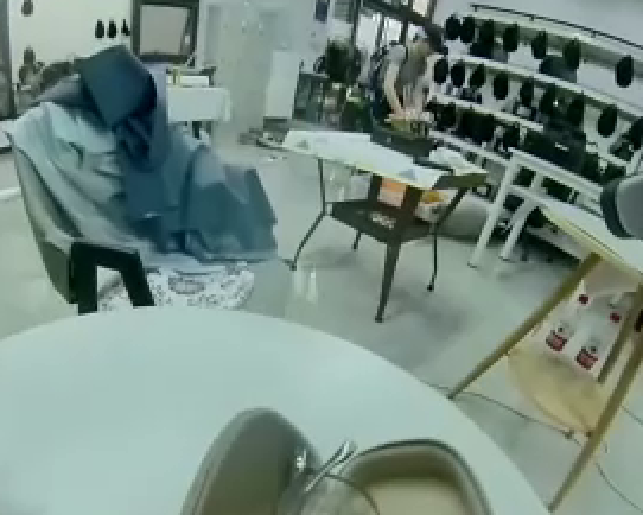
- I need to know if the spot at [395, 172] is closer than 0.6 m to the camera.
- No.
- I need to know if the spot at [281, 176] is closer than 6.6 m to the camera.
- Yes.
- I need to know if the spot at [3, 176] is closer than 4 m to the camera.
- Yes.
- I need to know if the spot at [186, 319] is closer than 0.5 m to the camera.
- Yes.
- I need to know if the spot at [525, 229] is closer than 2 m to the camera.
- No.
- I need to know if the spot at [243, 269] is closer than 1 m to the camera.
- Yes.
